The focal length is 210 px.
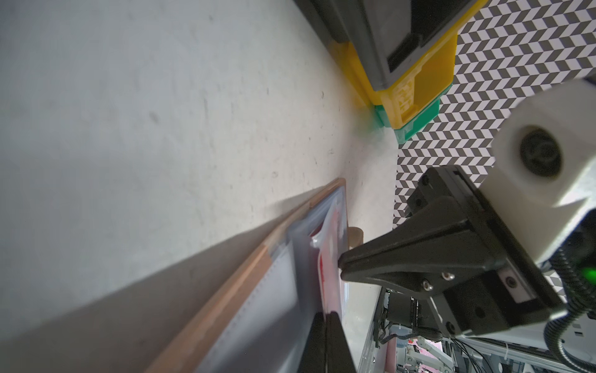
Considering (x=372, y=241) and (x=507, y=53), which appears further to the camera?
(x=507, y=53)

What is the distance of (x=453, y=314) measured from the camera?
0.471ft

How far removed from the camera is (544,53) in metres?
0.539

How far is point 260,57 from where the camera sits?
2.47 inches

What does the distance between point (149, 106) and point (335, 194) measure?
0.352ft

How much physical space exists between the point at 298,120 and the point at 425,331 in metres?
0.471

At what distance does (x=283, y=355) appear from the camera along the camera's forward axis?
8.2 centimetres

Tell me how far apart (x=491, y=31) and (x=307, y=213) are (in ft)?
2.637

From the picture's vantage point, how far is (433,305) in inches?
6.11

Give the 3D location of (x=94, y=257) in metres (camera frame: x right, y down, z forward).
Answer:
(-0.036, 0.009, 0.034)

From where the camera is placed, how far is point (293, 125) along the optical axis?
0.083m

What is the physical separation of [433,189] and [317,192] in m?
0.099

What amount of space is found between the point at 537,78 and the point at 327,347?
848mm

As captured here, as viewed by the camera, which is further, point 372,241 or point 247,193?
point 372,241

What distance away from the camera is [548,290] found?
0.111 meters

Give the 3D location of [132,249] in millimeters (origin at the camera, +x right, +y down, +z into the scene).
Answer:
(-33, 9, 38)

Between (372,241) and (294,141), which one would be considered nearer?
(294,141)

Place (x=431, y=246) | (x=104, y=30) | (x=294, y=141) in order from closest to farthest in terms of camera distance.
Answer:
(x=104, y=30)
(x=294, y=141)
(x=431, y=246)

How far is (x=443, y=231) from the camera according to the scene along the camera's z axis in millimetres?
127

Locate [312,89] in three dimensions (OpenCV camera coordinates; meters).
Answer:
(0.000, -0.046, 0.095)

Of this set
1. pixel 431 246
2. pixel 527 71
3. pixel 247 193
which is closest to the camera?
pixel 247 193

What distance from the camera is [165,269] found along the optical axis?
1.72 inches

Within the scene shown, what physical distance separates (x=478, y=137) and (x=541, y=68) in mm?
199
